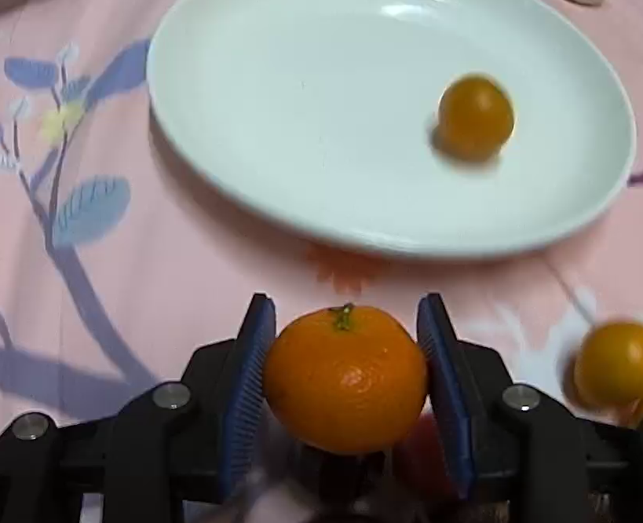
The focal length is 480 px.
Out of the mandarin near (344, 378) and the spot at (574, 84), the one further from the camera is the spot at (574, 84).
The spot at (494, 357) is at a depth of 96 mm.
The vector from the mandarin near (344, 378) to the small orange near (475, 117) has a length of 149 mm.
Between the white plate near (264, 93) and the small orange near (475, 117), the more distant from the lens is the white plate.
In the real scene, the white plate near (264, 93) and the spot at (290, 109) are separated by 18 mm, point to point.
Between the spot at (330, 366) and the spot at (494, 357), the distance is 35 mm.
